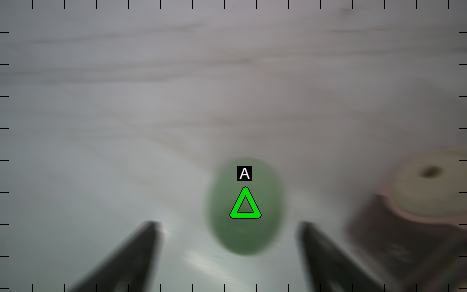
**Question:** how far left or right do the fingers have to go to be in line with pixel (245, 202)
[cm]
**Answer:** right by 0.9 centimetres

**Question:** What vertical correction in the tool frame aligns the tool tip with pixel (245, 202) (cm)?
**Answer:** up by 1.9 centimetres

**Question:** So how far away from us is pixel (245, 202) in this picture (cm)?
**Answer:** 9.0 centimetres

